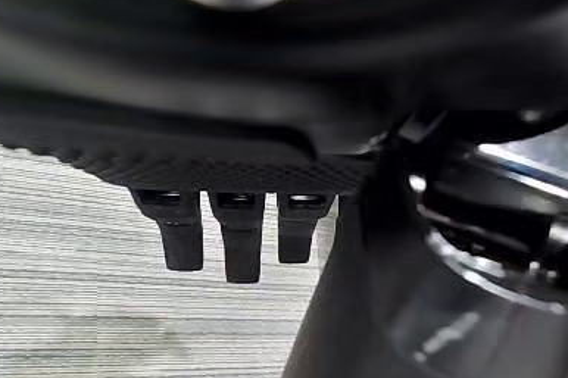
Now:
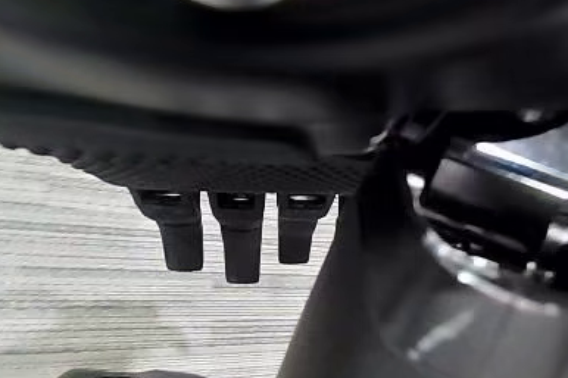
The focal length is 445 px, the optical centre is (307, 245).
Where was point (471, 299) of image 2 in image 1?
moved
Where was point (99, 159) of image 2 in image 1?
on the gripper
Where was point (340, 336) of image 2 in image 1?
on the gripper
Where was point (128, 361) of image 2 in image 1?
out of view
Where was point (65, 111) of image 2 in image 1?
on the gripper
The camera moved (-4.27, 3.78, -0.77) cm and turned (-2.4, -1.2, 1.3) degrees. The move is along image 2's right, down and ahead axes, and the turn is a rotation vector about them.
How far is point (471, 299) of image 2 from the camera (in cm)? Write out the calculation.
Same point in image 1: it moved, so can't triangulate
Depth by eye ≈ 6.3 cm
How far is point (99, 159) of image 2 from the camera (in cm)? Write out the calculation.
Same point in image 1: it moves with the camera, so can't triangulate
Depth by eye ≈ 7.6 cm
